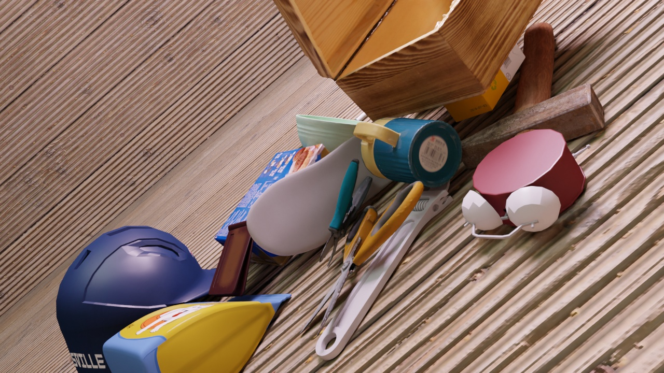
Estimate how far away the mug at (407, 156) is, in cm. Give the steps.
Edges: (353, 134), (460, 143)
True size across the line of sight ≈ 13.2 cm
Apparent size = √((460 - 353)² + (143 - 134)²) = 107 px
Focal length ≈ 480 px
Depth = focal length · true size / apparent size = 480 · 13.2 / 107 = 59.2 cm
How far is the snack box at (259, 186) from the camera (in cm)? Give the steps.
Edges: (317, 144), (253, 261)
True size across the line of sight ≈ 22.9 cm
Apparent size = √((317 - 253)² + (261 - 144)²) = 133 px
Depth = focal length · true size / apparent size = 480 · 22.9 / 133 = 82.6 cm
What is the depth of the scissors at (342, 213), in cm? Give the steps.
Edges: (358, 160), (320, 262)
True size across the line of sight ≈ 14.6 cm
Apparent size = √((358 - 320)² + (262 - 160)²) = 109 px
Depth = focal length · true size / apparent size = 480 · 14.6 / 109 = 64.3 cm
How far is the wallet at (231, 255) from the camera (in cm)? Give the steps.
Edges: (245, 221), (222, 296)
True size across the line of sight ≈ 11.8 cm
Apparent size = √((245 - 222)² + (296 - 221)²) = 78 px
Depth = focal length · true size / apparent size = 480 · 11.8 / 78 = 72.6 cm
